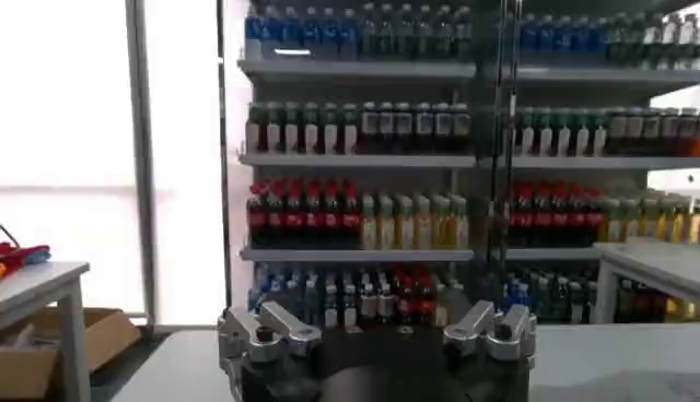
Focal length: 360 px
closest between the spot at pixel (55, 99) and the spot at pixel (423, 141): spot at pixel (423, 141)
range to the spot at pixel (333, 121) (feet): 4
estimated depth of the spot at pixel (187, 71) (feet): 6
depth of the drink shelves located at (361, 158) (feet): 4
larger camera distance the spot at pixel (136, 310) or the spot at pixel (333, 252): spot at pixel (136, 310)
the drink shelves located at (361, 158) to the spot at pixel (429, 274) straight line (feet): 2
